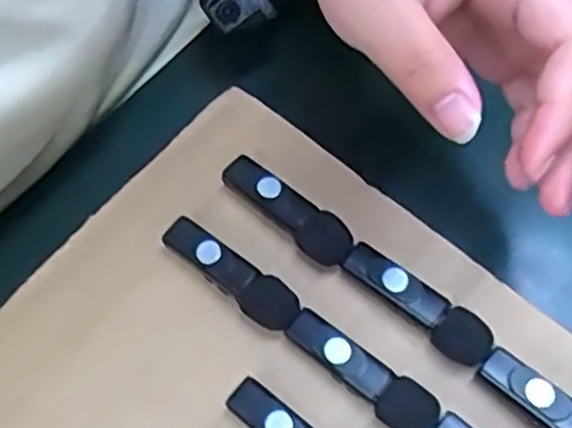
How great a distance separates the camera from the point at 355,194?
317mm

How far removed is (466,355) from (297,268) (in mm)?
79

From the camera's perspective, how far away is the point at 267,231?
0.313m

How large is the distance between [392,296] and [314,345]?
37 mm

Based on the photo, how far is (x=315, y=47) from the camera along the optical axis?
1.186 feet

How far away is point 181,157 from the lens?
324 mm

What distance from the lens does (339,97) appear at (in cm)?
36.3

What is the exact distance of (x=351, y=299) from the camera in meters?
0.300

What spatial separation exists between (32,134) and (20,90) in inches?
2.53

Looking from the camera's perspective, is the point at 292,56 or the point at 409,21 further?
the point at 292,56

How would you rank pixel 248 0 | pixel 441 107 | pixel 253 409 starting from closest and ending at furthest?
pixel 441 107 < pixel 253 409 < pixel 248 0

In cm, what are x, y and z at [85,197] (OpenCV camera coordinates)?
(-10.3, -0.8, 36.7)

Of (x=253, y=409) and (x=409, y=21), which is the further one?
(x=253, y=409)

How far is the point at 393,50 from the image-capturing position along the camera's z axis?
22.7 cm

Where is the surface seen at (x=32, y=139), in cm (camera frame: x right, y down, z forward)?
(-12.2, -3.6, 34.5)

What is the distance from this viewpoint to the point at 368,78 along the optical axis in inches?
14.11

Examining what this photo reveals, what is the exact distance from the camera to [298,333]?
283 mm

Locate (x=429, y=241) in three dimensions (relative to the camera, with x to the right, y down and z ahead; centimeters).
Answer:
(6.1, 1.2, 30.4)

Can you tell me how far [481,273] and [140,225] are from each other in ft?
0.486

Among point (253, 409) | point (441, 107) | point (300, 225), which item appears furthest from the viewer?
point (300, 225)

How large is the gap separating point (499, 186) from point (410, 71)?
5.55 inches

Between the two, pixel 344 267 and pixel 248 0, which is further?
pixel 248 0

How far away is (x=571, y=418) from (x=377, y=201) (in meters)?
0.116
